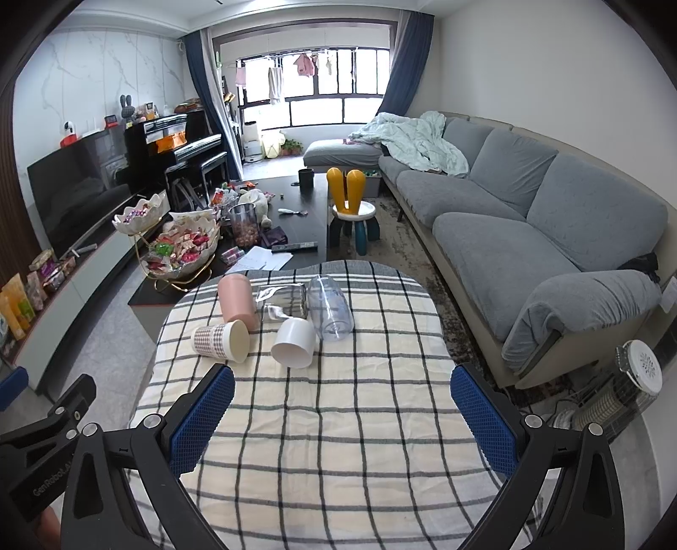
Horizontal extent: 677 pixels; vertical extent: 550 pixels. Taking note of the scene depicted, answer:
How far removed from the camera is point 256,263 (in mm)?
800

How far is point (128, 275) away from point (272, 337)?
6.011 ft

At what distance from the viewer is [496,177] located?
4.470ft

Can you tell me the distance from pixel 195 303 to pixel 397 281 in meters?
0.475

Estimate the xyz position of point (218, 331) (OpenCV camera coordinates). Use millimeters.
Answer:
(-207, 68, 397)

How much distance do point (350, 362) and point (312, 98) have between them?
188.93 inches

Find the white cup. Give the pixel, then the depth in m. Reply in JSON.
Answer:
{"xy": [294, 343], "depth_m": 0.383}

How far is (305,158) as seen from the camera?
2307mm

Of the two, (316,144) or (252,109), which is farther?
(252,109)

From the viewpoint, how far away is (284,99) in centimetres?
358.4

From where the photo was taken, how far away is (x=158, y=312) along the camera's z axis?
0.686 m

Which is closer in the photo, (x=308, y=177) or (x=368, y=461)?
(x=368, y=461)

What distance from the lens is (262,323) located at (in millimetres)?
497

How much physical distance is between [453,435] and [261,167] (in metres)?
4.226

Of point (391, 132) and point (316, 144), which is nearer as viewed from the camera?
point (391, 132)

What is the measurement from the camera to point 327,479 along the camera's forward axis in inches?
11.00

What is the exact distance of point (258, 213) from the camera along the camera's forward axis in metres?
1.005

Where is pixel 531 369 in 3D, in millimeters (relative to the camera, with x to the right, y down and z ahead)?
(498, 207, 532)
